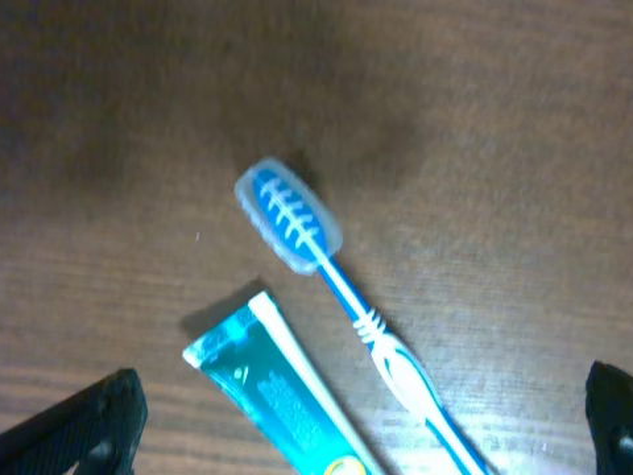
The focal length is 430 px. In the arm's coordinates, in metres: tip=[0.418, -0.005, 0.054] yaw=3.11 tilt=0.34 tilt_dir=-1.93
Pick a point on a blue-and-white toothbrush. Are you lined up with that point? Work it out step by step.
Blue-and-white toothbrush: pixel (293, 219)
Going straight down, the gripper lands at: (330, 313)
Error right in the image ≈ -0.013 m
Error up in the image ≈ 0.036 m
Image right, in the arm's axes = (cos(yaw), sin(yaw)) = (cos(3.11), sin(3.11)) = (-1.000, 0.032)
Image up, in the arm's axes = (-sin(yaw), cos(yaw)) = (-0.032, -1.000)
Move = error right × image right + error up × image up = -0.013 × (-1.000, 0.032) + 0.036 × (-0.032, -1.000) = (0.012, -0.036) m
New position = tip + move = (0.418, -0.005) + (0.012, -0.036) = (0.430, -0.041) m
Length of the move = √(0.012² + (-0.036)²) = 0.038 m
Lined up (within 0.02 m)? 0.038 ≥ 0.02, so no
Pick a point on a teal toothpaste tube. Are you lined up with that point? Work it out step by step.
Teal toothpaste tube: pixel (245, 354)
Going straight down, the gripper lands at: (330, 313)
Error right in the image ≈ -0.030 m
Error up in the image ≈ -0.011 m
Image right, in the arm's axes = (cos(yaw), sin(yaw)) = (cos(3.11), sin(3.11)) = (-1.000, 0.032)
Image up, in the arm's axes = (-sin(yaw), cos(yaw)) = (-0.032, -1.000)
Move = error right × image right + error up × image up = -0.030 × (-1.000, 0.032) + (-0.011) × (-0.032, -1.000) = (0.030, 0.010) m
New position = tip + move = (0.418, -0.005) + (0.030, 0.010) = (0.448, 0.005) m
Length of the move = √(0.030² + 0.010²) = 0.032 m
Lined up (within 0.02 m)? 0.032 ≥ 0.02, so no
